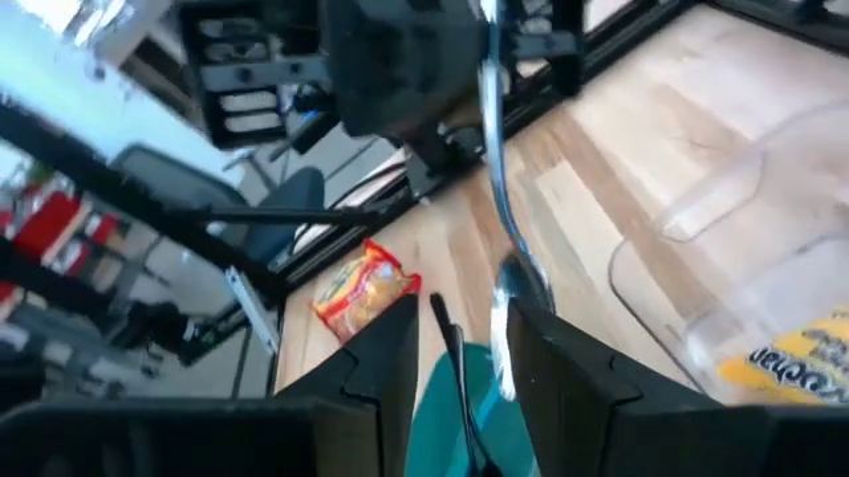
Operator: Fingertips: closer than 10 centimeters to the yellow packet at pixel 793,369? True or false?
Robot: false
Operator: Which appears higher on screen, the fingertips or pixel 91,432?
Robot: the fingertips
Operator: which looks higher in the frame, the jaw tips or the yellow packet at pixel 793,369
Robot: the jaw tips
